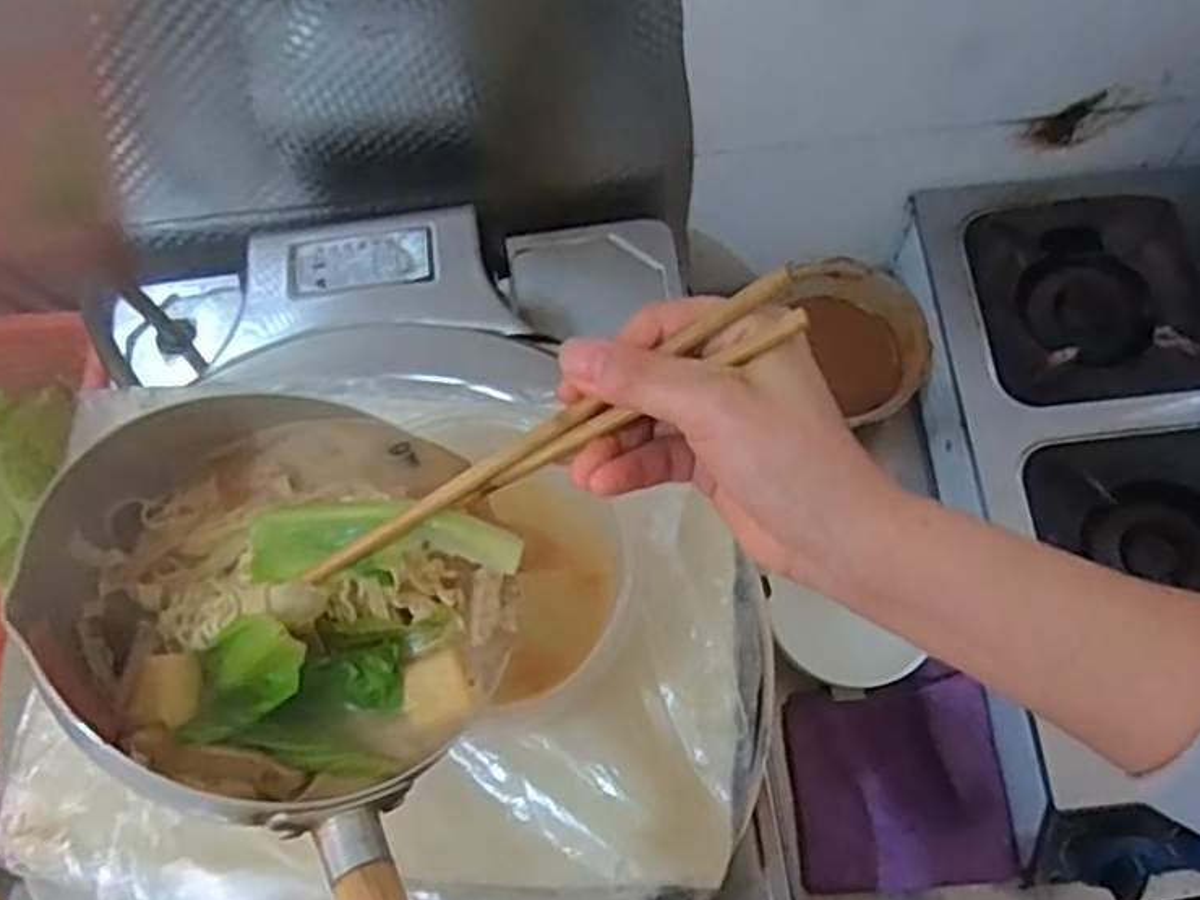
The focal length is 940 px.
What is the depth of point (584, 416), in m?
0.34
